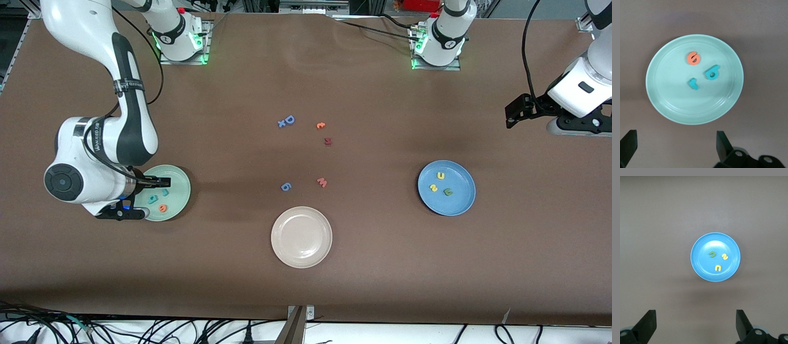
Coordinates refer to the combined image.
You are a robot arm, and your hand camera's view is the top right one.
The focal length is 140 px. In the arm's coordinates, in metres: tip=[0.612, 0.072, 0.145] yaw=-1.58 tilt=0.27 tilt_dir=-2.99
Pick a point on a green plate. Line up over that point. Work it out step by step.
Green plate: pixel (661, 101)
Going straight down, the gripper lands at: (678, 87)
Offset right in the image ~ -0.038 m
Offset up in the image ~ -0.030 m
Image right, in the arm's axes = (cos(yaw), sin(yaw)) = (cos(-1.58), sin(-1.58)) = (-0.009, -1.000)
Image up, in the arm's axes = (-sin(yaw), cos(yaw)) = (1.000, -0.009)
Move = offset right * image right + offset up * image up = -0.038 * (-0.009, -1.000) + (-0.030) * (1.000, -0.009) = (-0.030, 0.038) m
Target = tip + move = (0.612, 0.072) + (-0.030, 0.038) = (0.582, 0.110) m
Length of the move = sqrt((-0.030)**2 + 0.038**2) = 0.048 m
Already lined up (within 0.02 m)? 0.048 >= 0.02, so no
